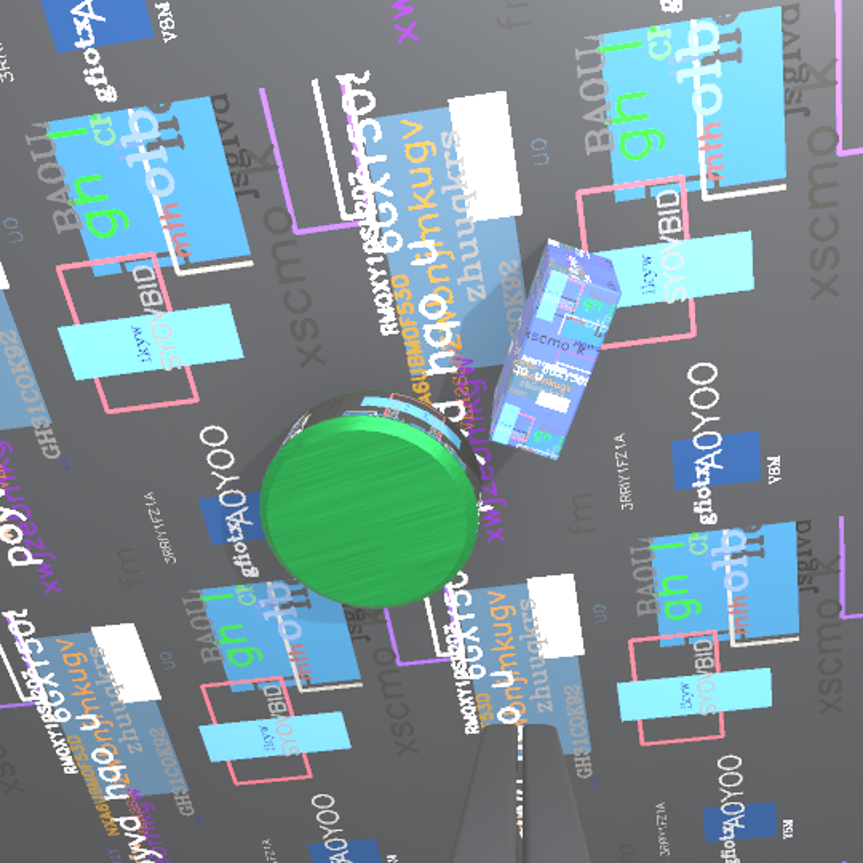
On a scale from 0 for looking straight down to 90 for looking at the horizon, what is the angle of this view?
25 degrees.
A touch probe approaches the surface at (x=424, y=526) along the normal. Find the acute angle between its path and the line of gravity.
0 degrees.
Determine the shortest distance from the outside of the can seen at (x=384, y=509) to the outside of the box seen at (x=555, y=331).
2.0 cm.
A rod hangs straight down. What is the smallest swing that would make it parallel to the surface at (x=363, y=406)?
0 degrees.
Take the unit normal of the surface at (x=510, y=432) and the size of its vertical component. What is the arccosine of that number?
0 degrees.
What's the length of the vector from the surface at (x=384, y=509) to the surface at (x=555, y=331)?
9.9 cm.
